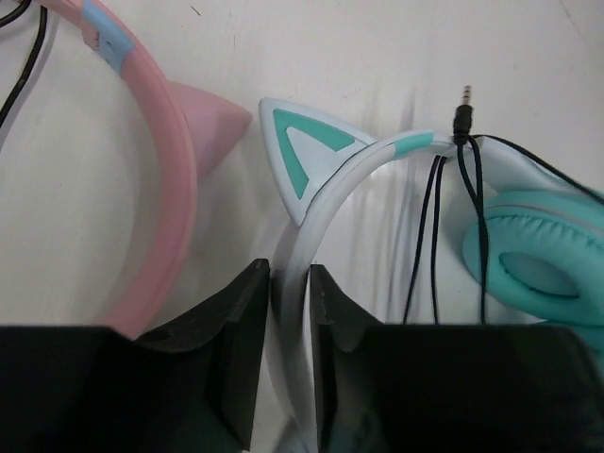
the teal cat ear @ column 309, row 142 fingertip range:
5.3 centimeters
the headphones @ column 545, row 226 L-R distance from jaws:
12.0 centimeters right
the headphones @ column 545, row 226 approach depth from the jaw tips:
2.9 centimeters
